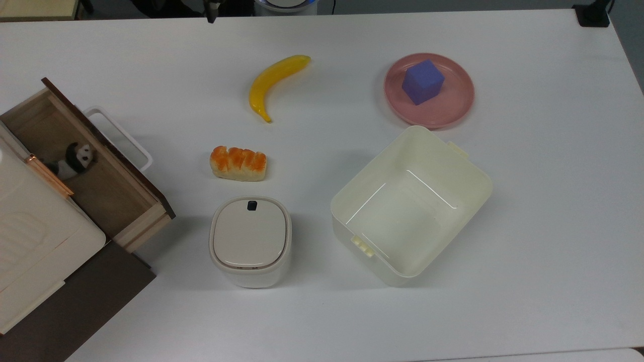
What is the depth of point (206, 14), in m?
0.616
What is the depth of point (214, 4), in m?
0.604
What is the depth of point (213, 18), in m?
0.626
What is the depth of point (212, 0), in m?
0.595
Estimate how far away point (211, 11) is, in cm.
61.4
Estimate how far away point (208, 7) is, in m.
0.605
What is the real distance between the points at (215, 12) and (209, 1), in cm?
2.3
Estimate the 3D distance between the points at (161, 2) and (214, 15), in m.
0.089
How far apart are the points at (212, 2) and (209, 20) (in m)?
0.033
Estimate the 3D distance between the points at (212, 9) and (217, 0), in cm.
3.1
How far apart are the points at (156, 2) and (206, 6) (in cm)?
8.5
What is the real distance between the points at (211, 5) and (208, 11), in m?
0.011
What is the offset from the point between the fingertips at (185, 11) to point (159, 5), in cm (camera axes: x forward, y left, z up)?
-0.1, 3.8, 0.8
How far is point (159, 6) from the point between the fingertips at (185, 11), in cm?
3.9
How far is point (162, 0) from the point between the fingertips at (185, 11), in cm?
3.9
